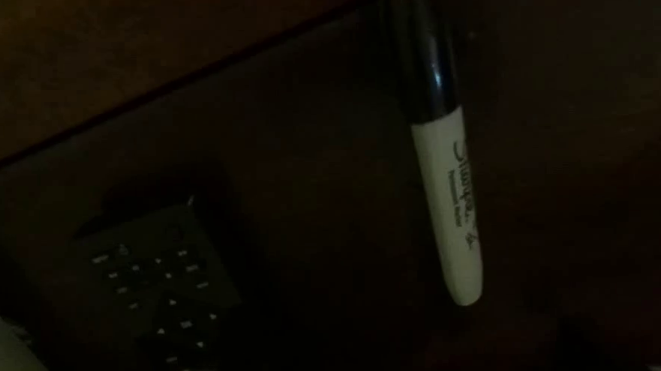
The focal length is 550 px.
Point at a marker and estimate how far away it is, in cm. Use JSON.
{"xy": [419, 40], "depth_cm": 17.1}
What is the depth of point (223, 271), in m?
0.209
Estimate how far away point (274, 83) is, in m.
0.198
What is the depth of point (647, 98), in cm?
19.7
